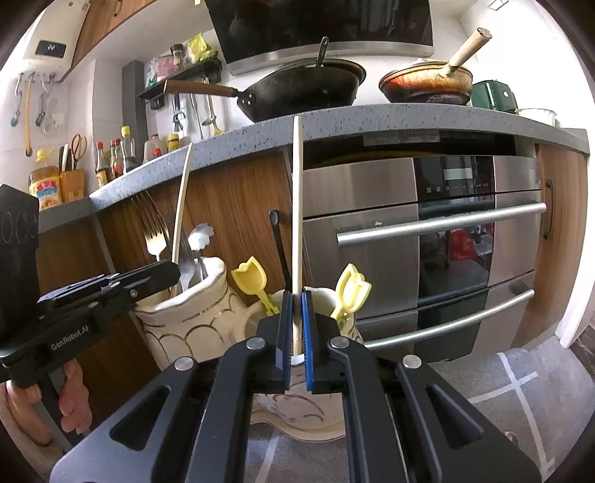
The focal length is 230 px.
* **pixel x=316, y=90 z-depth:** 45 centimeters
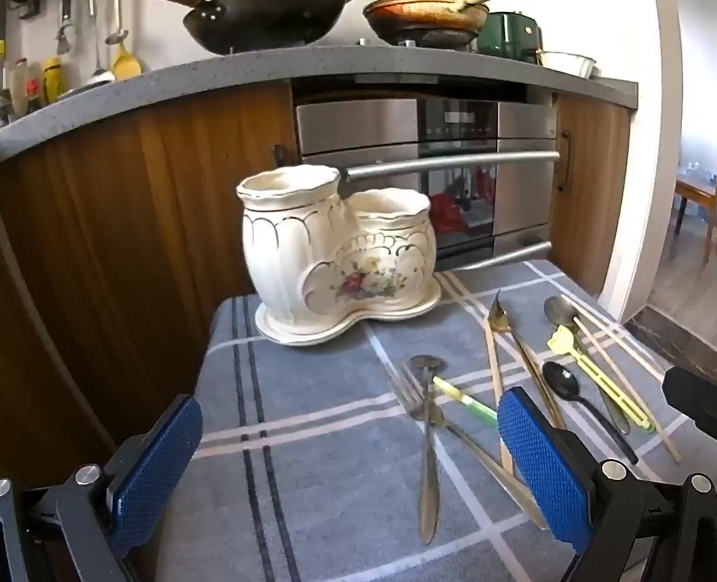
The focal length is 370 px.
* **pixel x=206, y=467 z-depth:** 22 centimeters
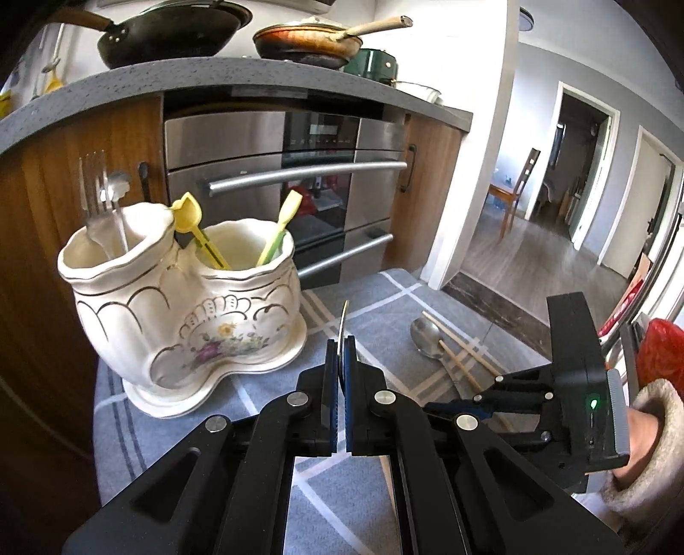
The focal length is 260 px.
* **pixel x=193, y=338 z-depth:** 15 centimeters
